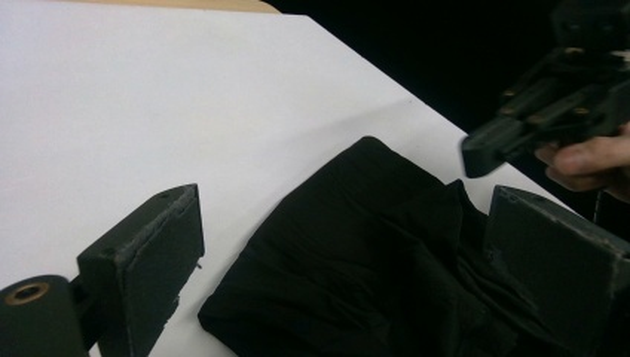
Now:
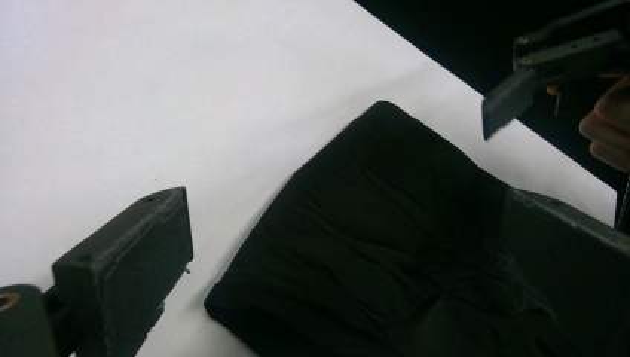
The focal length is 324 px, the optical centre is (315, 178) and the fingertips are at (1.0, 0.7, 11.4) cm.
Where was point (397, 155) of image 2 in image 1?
[379, 185]
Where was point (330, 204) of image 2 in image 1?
[313, 227]
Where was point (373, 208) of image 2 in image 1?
[353, 232]
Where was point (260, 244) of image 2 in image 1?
[249, 261]
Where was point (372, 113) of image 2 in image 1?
[357, 147]
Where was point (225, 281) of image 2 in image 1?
[218, 294]
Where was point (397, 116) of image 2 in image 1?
[380, 151]
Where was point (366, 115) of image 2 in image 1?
[352, 148]
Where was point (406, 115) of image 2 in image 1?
[388, 150]
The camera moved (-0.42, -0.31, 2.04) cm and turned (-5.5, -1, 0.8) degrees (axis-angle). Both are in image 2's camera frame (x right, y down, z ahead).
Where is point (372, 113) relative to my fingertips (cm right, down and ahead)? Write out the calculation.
Match in image 1: (357, 147)
Lens distortion: small
Without the rotation = (357, 147) rotated by (5.5, 1, -0.8) degrees = (363, 114)
Shift in x = 363 - 372 = -9 px, too small to triangulate
Depth by eye ≈ 26.6 cm
Right of the camera = (x - centre x) · depth / focal length = (372 - 315) · 26.6 / 324 = 4.7 cm
Down from the camera = (y - centre y) · depth / focal length = (113 - 178) · 26.6 / 324 = -5.3 cm
From the fingertips = (right, down, depth) - fingertips = (4.7, -5.3, 26.6) - (1.0, 0.7, 11.4) = (3.7, -6.0, 15.2) cm
Is that point where the fingertips would close? no
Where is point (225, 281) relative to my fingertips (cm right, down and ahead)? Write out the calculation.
Match in image 1: (218, 294)
Lens distortion: small
Without the rotation = (218, 294) rotated by (5.5, 1, -0.8) degrees = (228, 261)
Shift in y = 261 - 281 = -20 px
Pixels from centre = 261 - 178 = 83 px
Depth = (focal length · move down - pixels from centre · move ahead) / shift = (324 · (-0.31) - 83 · 2.04) / (-20) = (-100.44 - 169.32) / (-20) = -269.76 / (-20) = 13.5 cm
Right of the camera = (x - centre x) · depth / focal length = (225 - 315) · 13.5 / 324 = -3.8 cm
Down from the camera = (y - centre y) · depth / focal length = (281 - 178) · 13.5 / 324 = 4.3 cm
From the fingertips = (right, down, depth) - fingertips = (-3.8, 4.3, 13.5) - (1.0, 0.7, 11.4) = (-4.8, 3.6, 2.1) cm
Is that point where the fingertips would close? no
